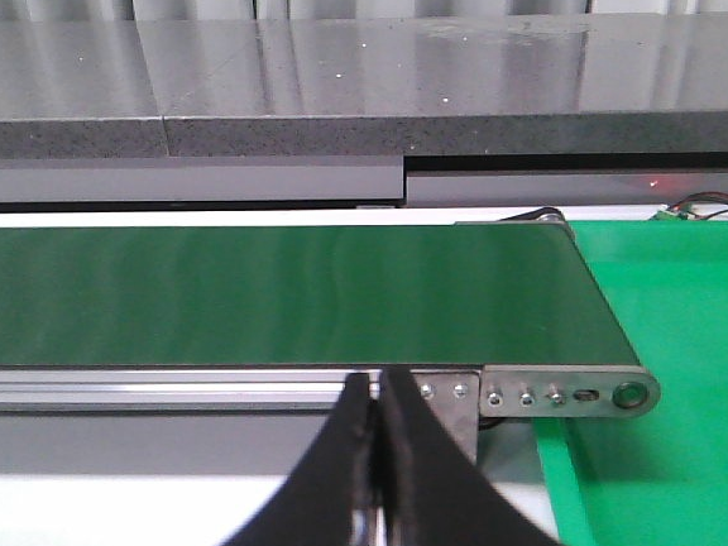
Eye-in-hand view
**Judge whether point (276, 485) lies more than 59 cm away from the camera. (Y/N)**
N

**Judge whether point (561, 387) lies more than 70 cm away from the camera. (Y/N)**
N

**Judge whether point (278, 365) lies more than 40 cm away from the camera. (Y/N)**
N

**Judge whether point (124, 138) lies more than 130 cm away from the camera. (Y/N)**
N

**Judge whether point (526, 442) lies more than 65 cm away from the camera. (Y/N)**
N

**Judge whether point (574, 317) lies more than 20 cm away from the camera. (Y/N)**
Y

